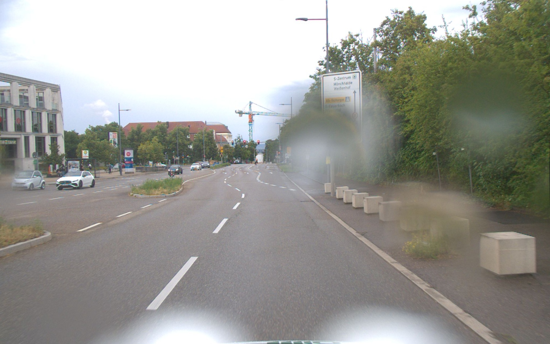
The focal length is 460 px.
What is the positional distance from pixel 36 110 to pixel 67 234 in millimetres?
77335

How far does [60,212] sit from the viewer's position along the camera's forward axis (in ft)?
50.7

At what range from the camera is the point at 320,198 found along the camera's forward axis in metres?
20.4

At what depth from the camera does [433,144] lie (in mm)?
19916

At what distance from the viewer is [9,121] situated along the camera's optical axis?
235ft

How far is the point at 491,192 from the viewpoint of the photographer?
1476 centimetres

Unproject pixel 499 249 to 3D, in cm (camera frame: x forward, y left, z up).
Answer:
(610, -290, -100)

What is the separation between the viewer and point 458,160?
17239 mm

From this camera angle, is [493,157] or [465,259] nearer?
[465,259]

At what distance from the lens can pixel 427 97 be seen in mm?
18257

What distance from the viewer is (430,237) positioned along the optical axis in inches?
310

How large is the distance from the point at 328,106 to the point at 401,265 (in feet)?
50.6

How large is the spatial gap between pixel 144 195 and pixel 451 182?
14144mm

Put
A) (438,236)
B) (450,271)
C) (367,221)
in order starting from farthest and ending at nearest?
(367,221) > (438,236) > (450,271)

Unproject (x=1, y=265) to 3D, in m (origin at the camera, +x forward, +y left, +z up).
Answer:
(7.21, 4.33, -1.43)

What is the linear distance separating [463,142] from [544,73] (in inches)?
126

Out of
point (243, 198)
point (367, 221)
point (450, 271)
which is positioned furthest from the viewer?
point (243, 198)

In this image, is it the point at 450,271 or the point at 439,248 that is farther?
the point at 439,248

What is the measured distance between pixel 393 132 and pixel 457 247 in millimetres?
15754

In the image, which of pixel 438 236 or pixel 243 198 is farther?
pixel 243 198

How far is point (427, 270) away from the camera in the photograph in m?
6.58

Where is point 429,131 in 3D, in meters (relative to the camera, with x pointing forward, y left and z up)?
(18.54, -6.02, 1.46)

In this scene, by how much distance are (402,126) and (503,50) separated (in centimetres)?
1015
